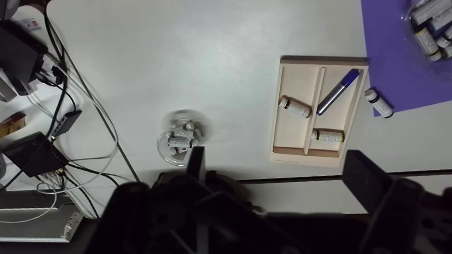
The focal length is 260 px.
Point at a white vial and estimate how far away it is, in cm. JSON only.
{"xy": [377, 101], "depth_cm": 57.7}
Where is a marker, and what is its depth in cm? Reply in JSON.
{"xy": [352, 75], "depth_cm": 56.2}
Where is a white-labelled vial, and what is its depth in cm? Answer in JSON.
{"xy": [320, 135], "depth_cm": 65.3}
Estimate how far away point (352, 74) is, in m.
0.561
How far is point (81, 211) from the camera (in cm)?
107.1
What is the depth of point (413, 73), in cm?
55.2
